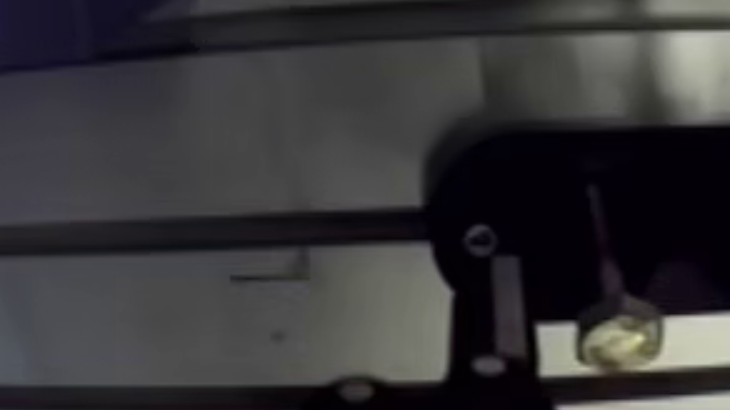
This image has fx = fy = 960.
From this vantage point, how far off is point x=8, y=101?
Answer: 22.7 cm
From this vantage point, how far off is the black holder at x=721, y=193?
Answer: 20.7 cm
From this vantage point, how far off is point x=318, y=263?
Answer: 23.7 cm
